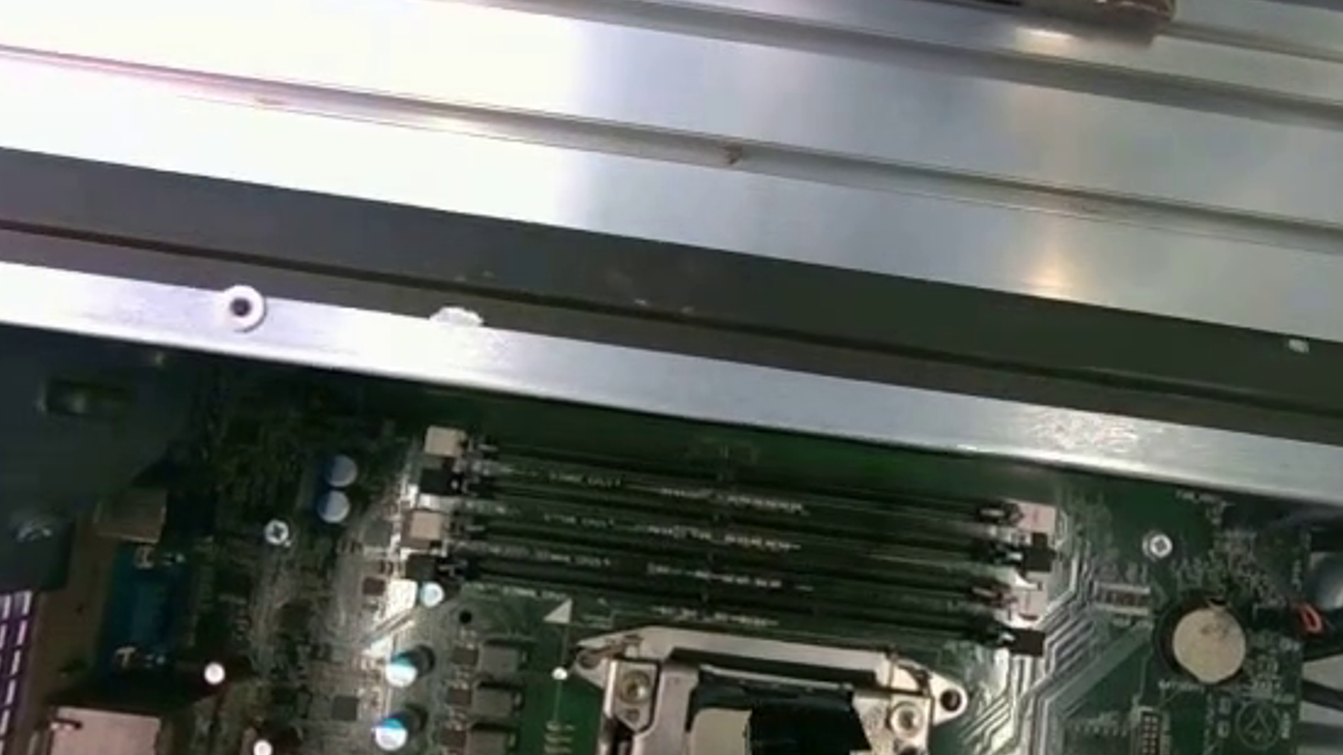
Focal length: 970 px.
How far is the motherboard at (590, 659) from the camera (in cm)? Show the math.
Actual size ≈ 31.3 cm
Opposite edges: (96, 659), (1300, 659)
Size in pixels = 1300 - 96 = 1204 px
Depth = focal length × actual size / size in pixels = 970 × 31.3 / 1204 = 25.2 cm
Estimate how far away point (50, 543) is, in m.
0.209
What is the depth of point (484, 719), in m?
0.247
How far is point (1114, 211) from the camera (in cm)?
30.0
